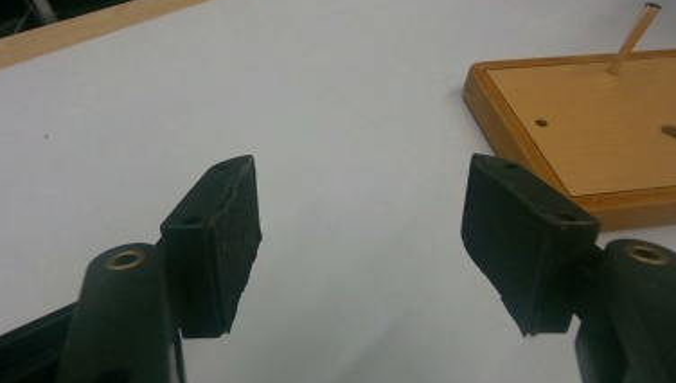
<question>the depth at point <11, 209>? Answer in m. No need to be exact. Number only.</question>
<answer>0.20</answer>
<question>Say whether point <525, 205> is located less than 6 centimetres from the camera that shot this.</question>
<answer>no</answer>
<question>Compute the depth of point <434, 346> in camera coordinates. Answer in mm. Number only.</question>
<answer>158</answer>
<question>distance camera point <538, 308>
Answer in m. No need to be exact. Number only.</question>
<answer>0.08</answer>
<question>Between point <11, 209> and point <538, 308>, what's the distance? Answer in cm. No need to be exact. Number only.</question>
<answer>24</answer>
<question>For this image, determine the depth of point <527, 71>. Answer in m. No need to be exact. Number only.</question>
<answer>0.25</answer>
